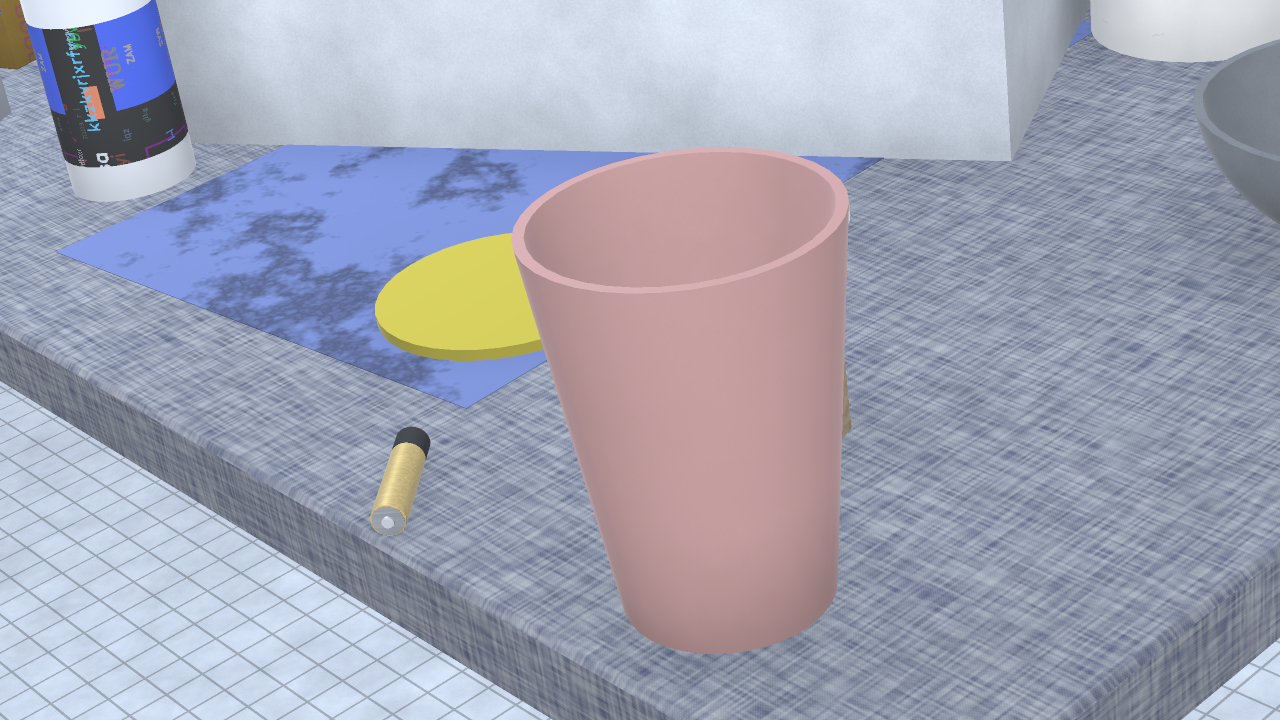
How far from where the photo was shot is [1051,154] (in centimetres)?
76.8

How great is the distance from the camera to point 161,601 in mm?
2089

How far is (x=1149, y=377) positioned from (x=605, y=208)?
184mm

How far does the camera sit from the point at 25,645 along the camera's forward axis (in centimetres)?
205.2

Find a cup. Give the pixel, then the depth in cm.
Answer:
(701, 381), 48.1 cm

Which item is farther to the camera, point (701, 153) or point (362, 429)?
point (362, 429)

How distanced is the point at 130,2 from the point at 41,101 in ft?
0.55

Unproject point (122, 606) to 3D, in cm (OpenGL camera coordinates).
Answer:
(-51.0, -24.3, -209.0)

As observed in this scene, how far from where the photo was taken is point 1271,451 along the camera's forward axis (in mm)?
576

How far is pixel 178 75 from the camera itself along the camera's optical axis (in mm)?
880

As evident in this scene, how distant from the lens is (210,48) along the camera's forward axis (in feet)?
2.85

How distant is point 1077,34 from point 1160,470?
0.34 metres

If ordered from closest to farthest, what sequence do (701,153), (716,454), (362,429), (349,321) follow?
(716,454), (701,153), (362,429), (349,321)

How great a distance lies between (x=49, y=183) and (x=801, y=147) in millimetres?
315

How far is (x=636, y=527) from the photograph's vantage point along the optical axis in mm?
513

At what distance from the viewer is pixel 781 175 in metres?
0.53

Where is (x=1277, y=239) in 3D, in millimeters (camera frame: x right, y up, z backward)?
(206, 39, -686)

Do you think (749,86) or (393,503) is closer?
(393,503)
